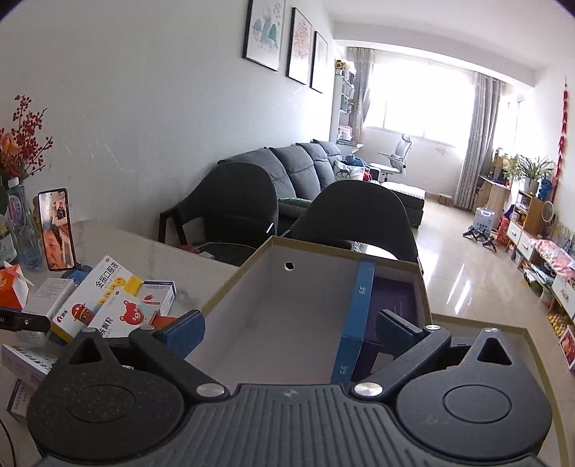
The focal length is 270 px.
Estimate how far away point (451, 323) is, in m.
0.375
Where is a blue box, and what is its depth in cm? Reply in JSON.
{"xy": [356, 316], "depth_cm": 28.3}
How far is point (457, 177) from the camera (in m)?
3.841
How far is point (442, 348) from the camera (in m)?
0.074
